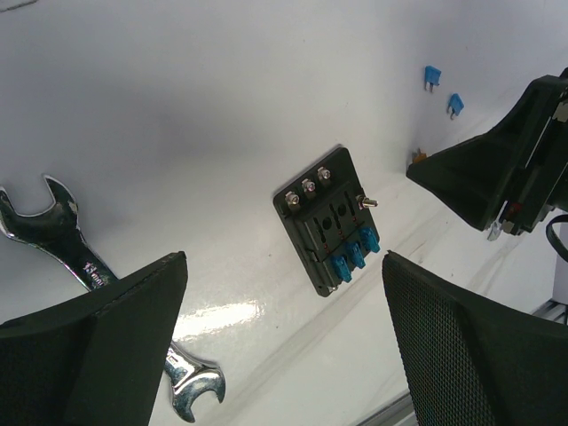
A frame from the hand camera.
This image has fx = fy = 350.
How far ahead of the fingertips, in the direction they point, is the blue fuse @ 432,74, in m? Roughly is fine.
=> Close to 0.20 metres.
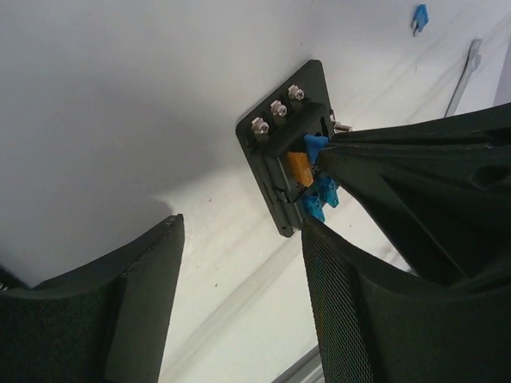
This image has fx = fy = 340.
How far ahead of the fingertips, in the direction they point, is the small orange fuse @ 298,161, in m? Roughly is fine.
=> Close to 0.03 metres.
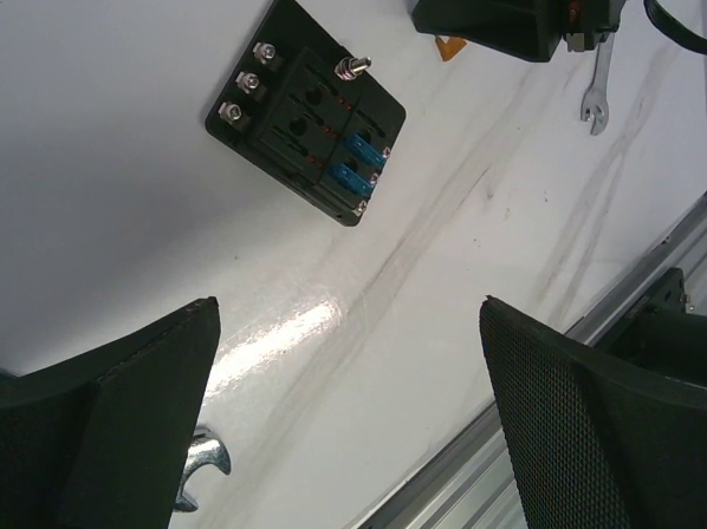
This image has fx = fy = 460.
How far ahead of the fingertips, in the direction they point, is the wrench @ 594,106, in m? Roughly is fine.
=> Close to 0.24 metres.
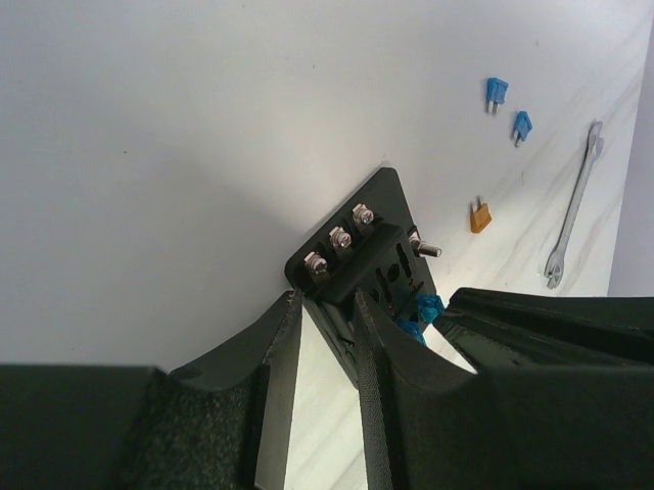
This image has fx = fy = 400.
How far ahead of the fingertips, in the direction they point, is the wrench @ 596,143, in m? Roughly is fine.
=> Close to 0.25 metres.
